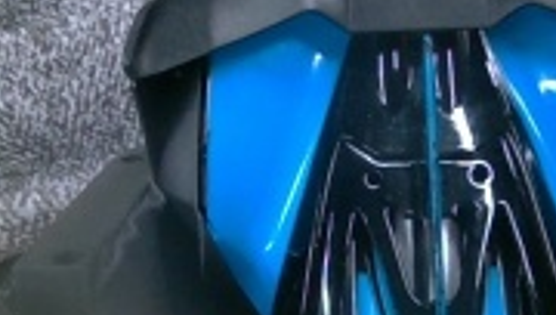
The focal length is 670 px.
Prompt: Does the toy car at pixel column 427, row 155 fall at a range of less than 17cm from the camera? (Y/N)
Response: Y

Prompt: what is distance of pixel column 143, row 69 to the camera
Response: 7.7cm

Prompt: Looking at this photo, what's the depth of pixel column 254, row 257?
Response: 7.5cm

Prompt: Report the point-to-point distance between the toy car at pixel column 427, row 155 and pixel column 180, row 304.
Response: 3.3cm

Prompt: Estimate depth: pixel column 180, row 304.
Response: 7.9cm

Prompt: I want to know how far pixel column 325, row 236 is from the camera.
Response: 7.7cm

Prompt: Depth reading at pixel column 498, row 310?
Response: 7.3cm

